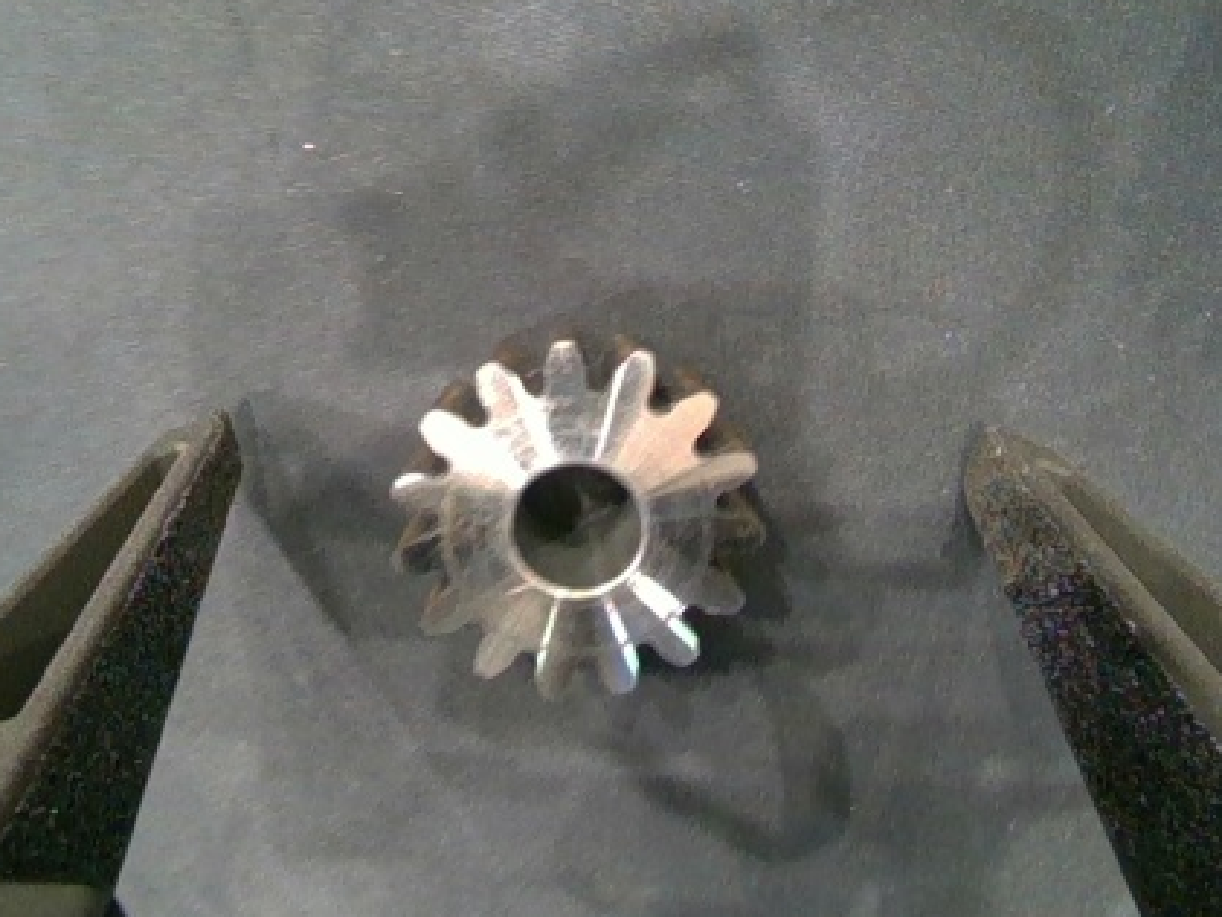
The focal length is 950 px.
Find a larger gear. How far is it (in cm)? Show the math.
Position in the image: (573, 480)
Opposite edges: (414, 523), (748, 510)
Apparent size = √((748 − 414)² + (523 − 510)²) = 334 px
Actual size ≈ 3.9 cm
Distance = focal length × actual size ÷ apparent size = 950 × 3.9 ÷ 334 = 11.1 cm
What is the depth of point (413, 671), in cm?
13.9
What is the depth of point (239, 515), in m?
0.13
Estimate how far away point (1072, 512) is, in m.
0.10
